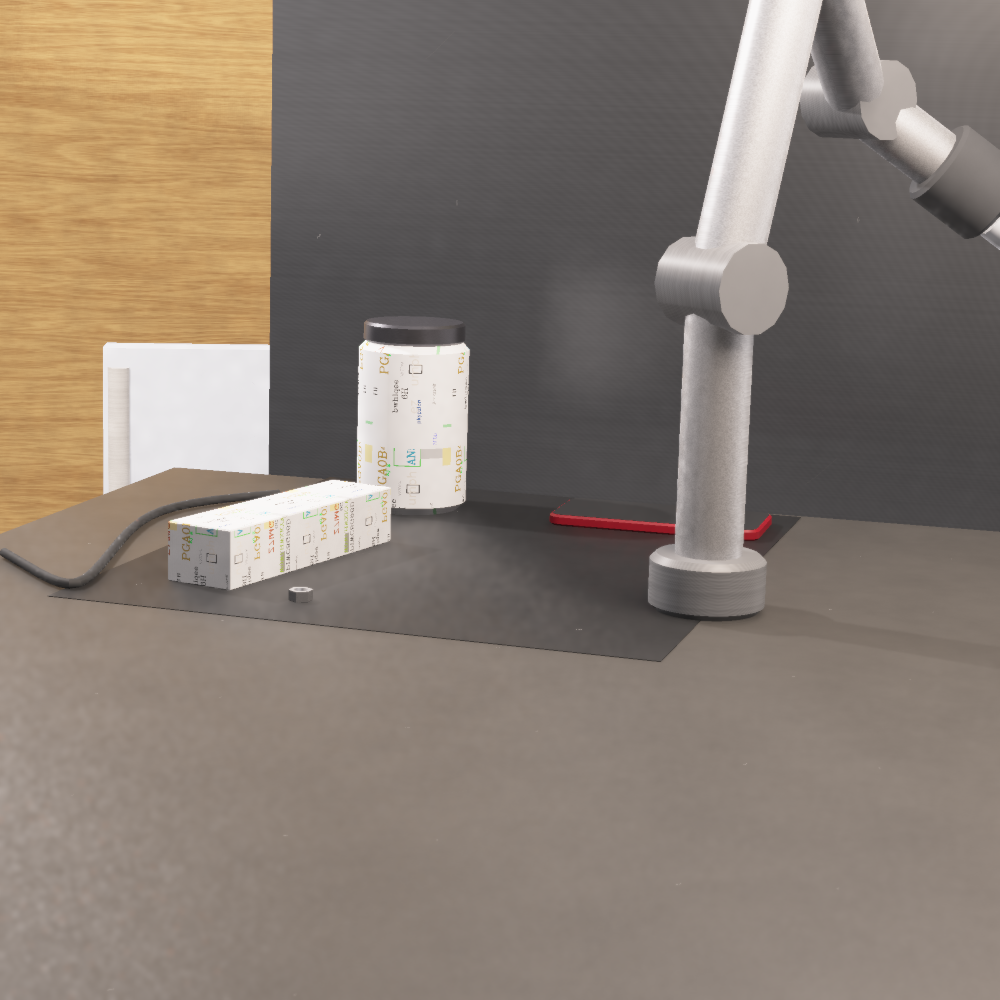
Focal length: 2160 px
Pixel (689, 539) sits 1.31 meters from the camera.
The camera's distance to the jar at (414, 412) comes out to 1.58 meters.
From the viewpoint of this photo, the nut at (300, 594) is 1.31 meters away.
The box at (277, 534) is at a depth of 1.38 meters.
